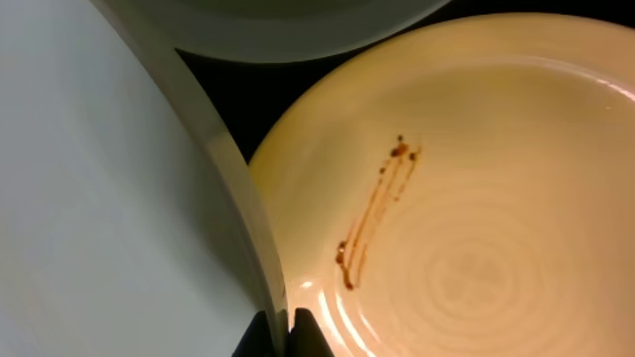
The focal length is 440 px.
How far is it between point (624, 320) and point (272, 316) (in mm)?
138

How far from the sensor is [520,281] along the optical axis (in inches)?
6.26

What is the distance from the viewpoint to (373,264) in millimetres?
163

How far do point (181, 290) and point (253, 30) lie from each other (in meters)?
0.09

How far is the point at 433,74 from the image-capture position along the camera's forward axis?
13.8cm

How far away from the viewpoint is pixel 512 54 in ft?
0.44

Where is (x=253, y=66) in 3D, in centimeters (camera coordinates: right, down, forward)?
(-2.2, -3.9, 15.0)

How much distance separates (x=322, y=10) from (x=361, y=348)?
0.410 feet

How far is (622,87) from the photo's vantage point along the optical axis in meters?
0.14

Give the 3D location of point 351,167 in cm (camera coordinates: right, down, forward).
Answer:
(1.1, -0.4, 15.3)

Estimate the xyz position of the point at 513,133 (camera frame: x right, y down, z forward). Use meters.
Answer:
(0.063, -0.015, 0.147)

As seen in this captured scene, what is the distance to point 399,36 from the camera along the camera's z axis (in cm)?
13.2

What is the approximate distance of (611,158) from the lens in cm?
14.7

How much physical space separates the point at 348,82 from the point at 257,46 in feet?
0.10

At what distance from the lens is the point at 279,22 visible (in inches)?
5.58

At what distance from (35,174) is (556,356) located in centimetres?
18.9

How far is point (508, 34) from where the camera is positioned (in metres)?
0.13
